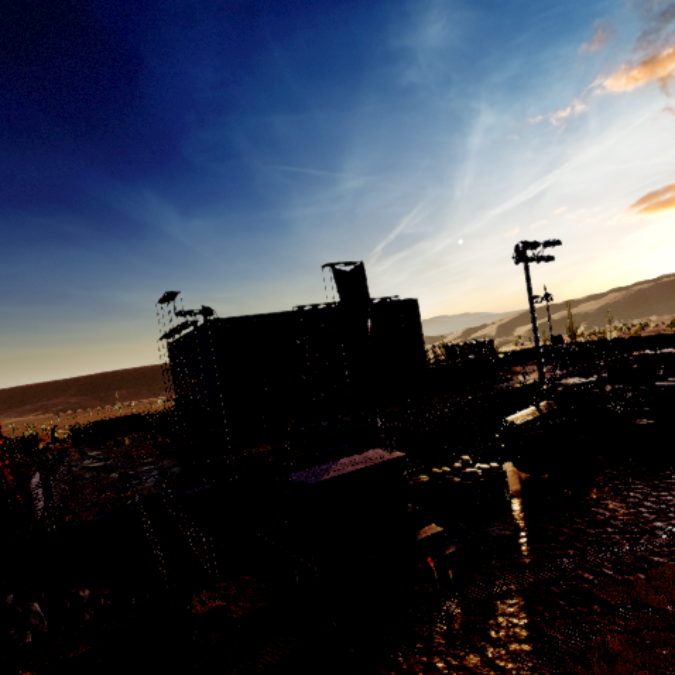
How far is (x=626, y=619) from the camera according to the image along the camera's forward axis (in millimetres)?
10106

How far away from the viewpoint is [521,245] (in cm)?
2282

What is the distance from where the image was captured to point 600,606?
421 inches

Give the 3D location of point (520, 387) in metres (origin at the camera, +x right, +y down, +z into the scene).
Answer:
(21.76, 6.10, 52.88)

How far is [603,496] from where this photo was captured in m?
17.2

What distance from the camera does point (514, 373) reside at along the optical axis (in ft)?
208

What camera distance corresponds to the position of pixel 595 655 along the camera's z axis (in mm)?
9099

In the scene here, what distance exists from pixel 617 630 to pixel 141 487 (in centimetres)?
2876

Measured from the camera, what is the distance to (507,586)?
473 inches

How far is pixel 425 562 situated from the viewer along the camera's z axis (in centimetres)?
1349

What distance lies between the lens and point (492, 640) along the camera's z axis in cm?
1011

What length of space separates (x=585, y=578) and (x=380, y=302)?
131ft

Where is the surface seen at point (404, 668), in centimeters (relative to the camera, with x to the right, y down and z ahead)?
(152, 745, 966)

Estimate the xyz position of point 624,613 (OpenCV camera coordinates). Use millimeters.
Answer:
(6892, 6623, 10309)

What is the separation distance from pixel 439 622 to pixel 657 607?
515 cm

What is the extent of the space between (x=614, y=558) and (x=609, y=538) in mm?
1290
